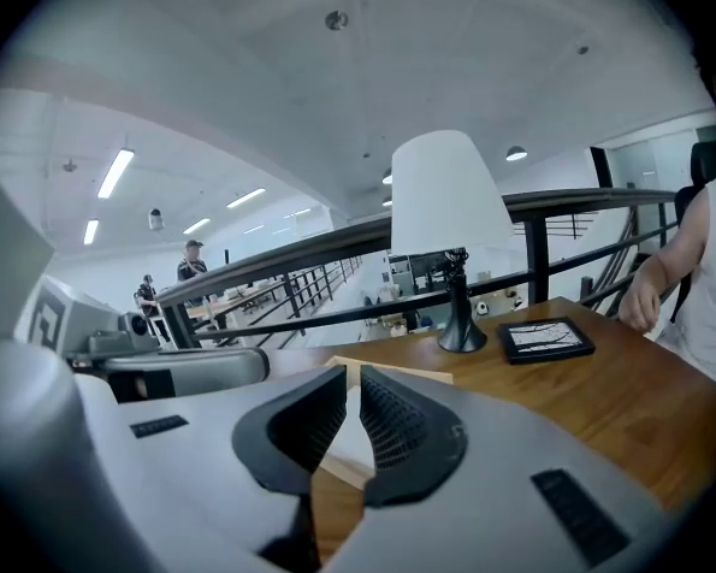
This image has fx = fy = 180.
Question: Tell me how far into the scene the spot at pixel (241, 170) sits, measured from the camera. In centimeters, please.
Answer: 311.7 centimeters

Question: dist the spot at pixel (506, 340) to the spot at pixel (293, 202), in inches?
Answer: 201.3 inches

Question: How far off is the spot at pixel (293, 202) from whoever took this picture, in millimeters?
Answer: 4386 millimeters

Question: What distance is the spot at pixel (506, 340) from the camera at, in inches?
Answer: 10.7 inches

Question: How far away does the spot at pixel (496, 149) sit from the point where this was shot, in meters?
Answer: 3.487 meters

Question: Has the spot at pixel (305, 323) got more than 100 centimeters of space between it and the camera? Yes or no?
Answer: no

